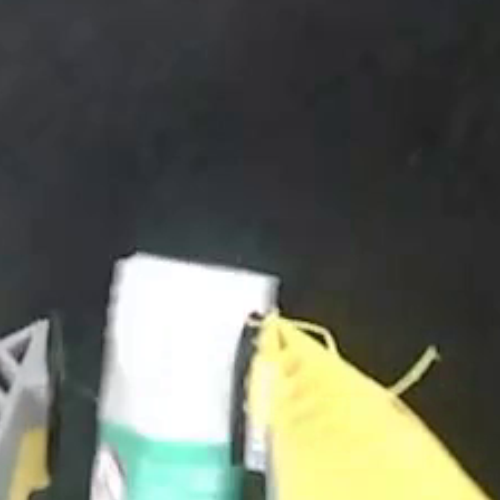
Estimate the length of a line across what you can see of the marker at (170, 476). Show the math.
Physical size ≈ 1.9 cm
Opposite edges: (93, 466), (237, 485)
Apparent size = sqrt((237 - 93)^2 + (485 - 466)^2) = 145 px
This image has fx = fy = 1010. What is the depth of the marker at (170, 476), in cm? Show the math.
Depth = focal length * physical size / apparent size = 1010 * 1.9 / 145 = 13.2 cm
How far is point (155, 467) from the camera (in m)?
0.13
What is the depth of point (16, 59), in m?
0.16
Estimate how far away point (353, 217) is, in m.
0.16
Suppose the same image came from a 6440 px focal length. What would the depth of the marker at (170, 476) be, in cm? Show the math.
Depth = focal length * physical size / apparent size = 6440 * 1.9 / 145 = 84.4 cm
